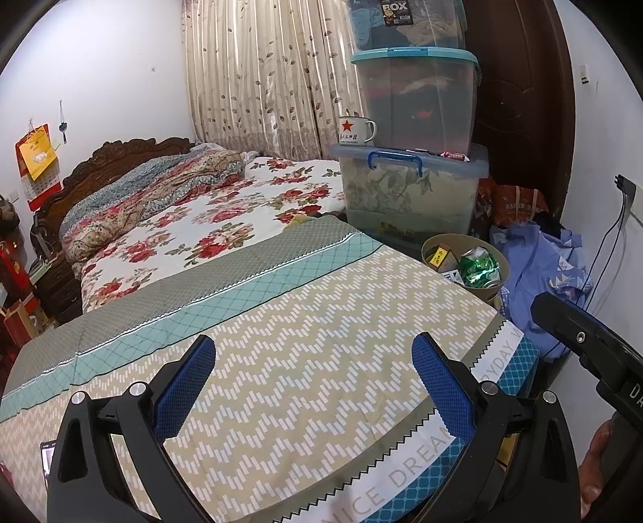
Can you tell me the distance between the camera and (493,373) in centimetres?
24.0

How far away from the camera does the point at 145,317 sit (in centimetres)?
39.4

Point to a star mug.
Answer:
(355,131)

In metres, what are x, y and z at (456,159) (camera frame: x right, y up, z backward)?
(0.355, 0.278, -0.500)

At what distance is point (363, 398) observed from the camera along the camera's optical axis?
0.827ft

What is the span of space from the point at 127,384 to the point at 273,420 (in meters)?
0.236

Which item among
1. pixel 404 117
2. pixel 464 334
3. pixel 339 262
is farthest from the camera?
pixel 404 117

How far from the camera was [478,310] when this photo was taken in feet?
1.083

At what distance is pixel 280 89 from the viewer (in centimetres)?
130.8

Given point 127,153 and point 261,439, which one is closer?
point 261,439

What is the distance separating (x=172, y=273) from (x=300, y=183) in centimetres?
81.2

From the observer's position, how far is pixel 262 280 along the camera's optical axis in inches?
18.32

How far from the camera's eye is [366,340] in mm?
322

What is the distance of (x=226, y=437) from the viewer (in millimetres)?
216

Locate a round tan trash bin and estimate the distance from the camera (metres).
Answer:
[492,292], 0.404 metres

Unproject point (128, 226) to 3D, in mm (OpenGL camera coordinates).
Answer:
(-1050, 250, -1086)

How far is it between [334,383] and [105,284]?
88.6 centimetres

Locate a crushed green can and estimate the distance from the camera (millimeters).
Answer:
(480, 272), 458 millimeters

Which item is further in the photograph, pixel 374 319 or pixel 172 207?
pixel 172 207

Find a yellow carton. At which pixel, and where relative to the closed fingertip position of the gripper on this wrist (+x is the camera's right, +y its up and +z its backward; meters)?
[440, 256], offset (0.253, 0.064, -0.321)

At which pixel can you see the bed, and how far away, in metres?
[281,346], 0.326 metres

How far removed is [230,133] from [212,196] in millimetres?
844
